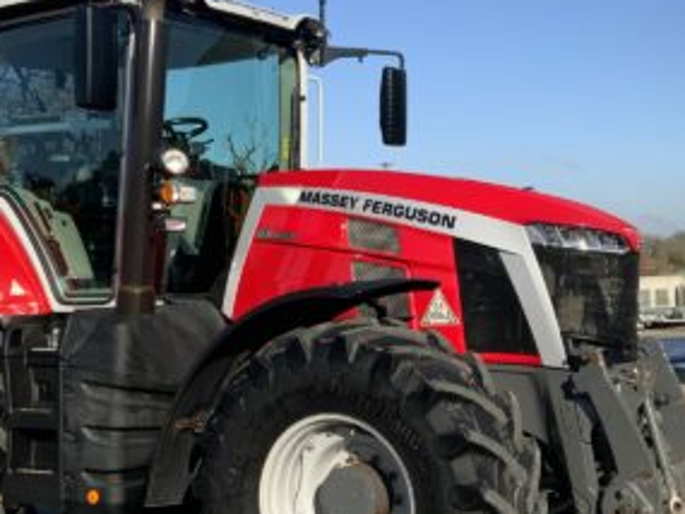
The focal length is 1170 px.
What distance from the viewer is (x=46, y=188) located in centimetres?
545

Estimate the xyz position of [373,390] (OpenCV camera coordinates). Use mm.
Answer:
(109, 464, 4066)

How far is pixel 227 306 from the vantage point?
16.5ft

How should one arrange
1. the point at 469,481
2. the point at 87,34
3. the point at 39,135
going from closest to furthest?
the point at 469,481 → the point at 87,34 → the point at 39,135

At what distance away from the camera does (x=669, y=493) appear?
14.9ft

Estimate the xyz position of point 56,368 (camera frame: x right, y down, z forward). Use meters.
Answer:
(-1.20, 0.47, 4.92)

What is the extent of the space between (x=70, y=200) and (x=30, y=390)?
914mm

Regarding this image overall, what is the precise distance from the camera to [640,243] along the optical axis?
560cm

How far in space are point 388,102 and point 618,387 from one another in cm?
227

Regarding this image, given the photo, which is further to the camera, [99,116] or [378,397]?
[99,116]

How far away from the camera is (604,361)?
15.9 feet

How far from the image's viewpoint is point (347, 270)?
186 inches

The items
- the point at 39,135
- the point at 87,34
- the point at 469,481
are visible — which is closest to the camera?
the point at 469,481

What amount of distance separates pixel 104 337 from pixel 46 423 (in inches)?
17.8

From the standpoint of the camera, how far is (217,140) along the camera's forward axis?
5.47 meters

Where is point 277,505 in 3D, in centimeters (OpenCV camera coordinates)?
(-24, 94, 441)

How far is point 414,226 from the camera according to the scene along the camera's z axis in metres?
4.62

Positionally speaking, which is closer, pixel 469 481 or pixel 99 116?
pixel 469 481

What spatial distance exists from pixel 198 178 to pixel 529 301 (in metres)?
1.70

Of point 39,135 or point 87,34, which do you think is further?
point 39,135

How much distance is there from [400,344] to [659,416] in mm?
1516

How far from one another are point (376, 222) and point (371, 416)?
91 centimetres

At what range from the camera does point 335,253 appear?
15.6ft
